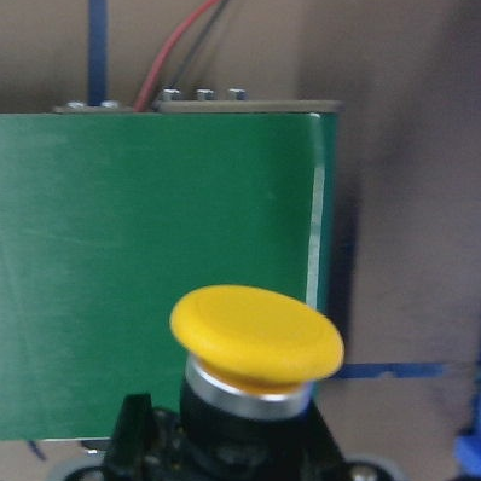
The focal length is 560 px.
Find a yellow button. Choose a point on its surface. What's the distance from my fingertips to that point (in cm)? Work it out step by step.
Where the fingertips would meet: pixel (215, 428), depth: about 16.0 cm
Yellow button: pixel (259, 340), depth: about 12.7 cm
Forward = object depth - fingertip depth = 12.7 - 16.0 = -3.3 cm
Right of the fingertips: about 0.8 cm
Down from the fingertips: about -3.2 cm
Distance = sqrt(forward^2 + right^2 + down^2) = sqrt((-3.3)^2 + 0.8^2 + (-3.2)^2) = 4.7 cm
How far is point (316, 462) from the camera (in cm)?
12.2
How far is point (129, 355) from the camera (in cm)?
26.3
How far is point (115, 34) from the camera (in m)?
0.300
